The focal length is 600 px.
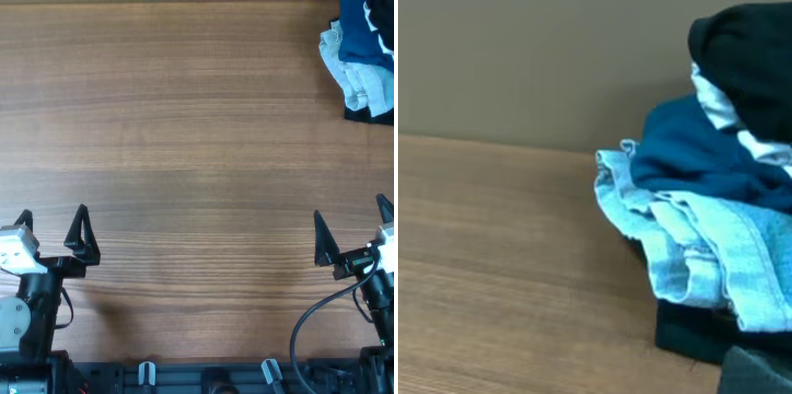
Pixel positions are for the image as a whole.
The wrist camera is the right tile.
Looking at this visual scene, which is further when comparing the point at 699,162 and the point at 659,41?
the point at 659,41

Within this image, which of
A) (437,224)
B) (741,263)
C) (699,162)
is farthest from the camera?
(437,224)

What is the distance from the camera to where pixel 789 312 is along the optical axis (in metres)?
0.374

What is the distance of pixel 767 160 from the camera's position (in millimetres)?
412

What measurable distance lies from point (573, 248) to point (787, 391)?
15.33 inches

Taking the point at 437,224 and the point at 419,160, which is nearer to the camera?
the point at 437,224

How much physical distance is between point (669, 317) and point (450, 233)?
0.600ft

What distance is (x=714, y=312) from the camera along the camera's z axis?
385mm

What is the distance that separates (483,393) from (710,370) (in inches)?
5.31

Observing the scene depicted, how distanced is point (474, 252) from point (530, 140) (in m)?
0.212

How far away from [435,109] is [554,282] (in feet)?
0.919

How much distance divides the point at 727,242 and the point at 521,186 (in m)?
0.226

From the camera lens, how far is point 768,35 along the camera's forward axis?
0.425m

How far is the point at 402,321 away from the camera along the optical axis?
374mm

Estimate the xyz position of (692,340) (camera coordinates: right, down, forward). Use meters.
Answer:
(0.054, 0.085, 0.385)

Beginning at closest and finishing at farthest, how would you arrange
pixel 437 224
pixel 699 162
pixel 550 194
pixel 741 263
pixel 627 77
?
1. pixel 741 263
2. pixel 699 162
3. pixel 437 224
4. pixel 550 194
5. pixel 627 77

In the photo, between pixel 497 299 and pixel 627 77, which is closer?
pixel 497 299

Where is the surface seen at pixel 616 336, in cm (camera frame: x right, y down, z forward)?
(1.1, 8.7, 39.3)

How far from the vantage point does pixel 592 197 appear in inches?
21.74

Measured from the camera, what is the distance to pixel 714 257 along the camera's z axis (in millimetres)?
380

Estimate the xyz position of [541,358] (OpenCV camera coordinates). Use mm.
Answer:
(-33, 97, 366)

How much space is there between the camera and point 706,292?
1.220 feet

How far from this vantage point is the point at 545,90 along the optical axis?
0.606m
